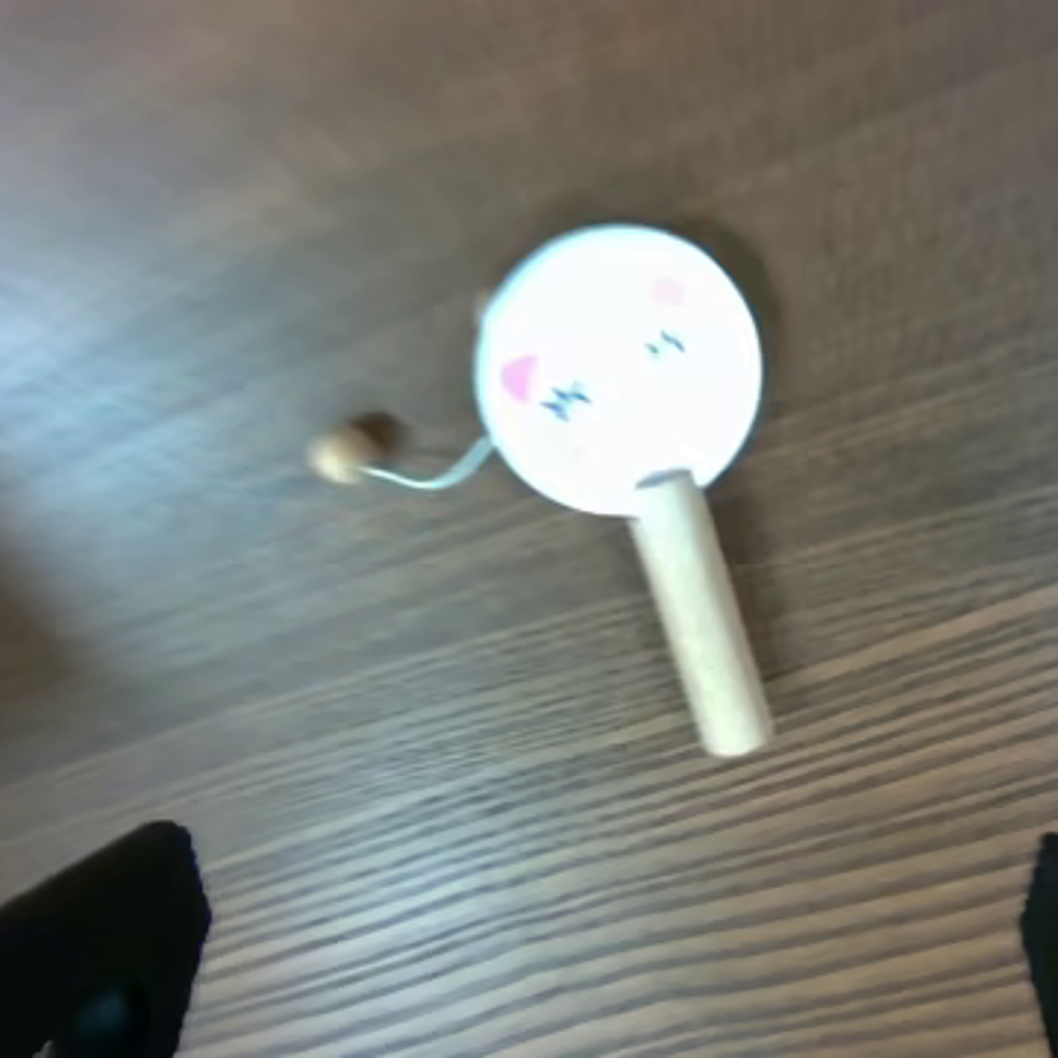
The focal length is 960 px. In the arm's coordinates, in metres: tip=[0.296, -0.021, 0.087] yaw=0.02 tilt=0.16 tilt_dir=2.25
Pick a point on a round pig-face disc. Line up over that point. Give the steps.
Round pig-face disc: at (615, 339)
Going straight down, the gripper lands at: (660, 576)
Error right in the picture ≈ -0.008 m
Error up in the picture ≈ 0.043 m
Picture right, in the arm's axes = (cos(yaw), sin(yaw)) = (cos(0.02), sin(0.02)) = (1.000, 0.020)
Picture up, in the arm's axes = (-sin(yaw), cos(yaw)) = (-0.020, 1.000)
Move = error right × picture right + error up × picture up = -0.008 × (1.000, 0.020) + 0.043 × (-0.020, 1.000) = (-0.009, 0.043) m
Target = tip + move = (0.296, -0.021) + (-0.009, 0.043) = (0.287, 0.022) m
Distance to move = √((-0.009)² + 0.043²) = 0.044 m
Lined up already (within 0.02 m)? 0.044 ≥ 0.02, so no
